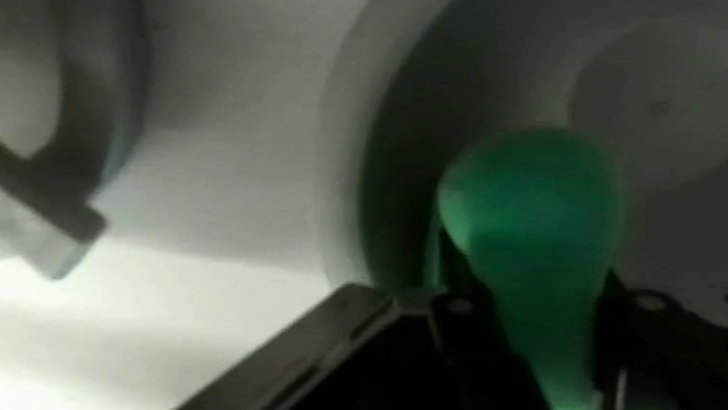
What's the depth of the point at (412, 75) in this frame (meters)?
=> About 0.140 meters.
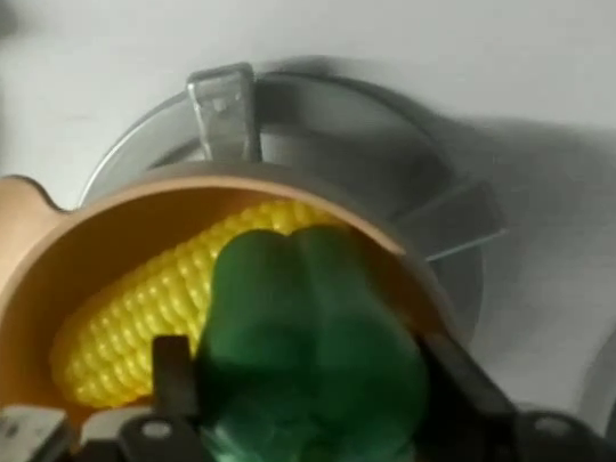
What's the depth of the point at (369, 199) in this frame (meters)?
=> About 0.257 meters.
